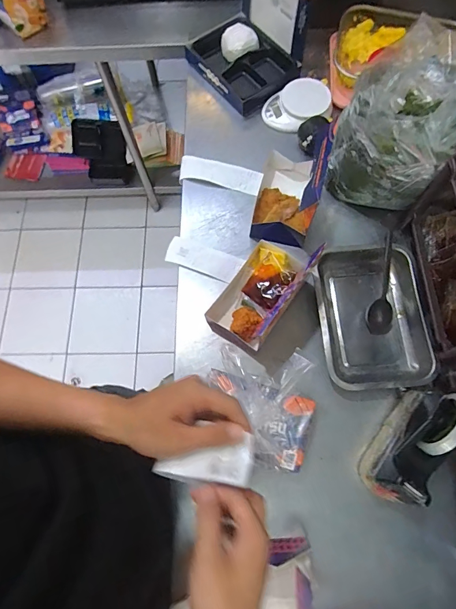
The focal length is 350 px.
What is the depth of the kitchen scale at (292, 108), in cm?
78.7
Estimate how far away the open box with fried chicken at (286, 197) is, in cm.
65.6
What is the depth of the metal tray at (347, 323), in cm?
64.8
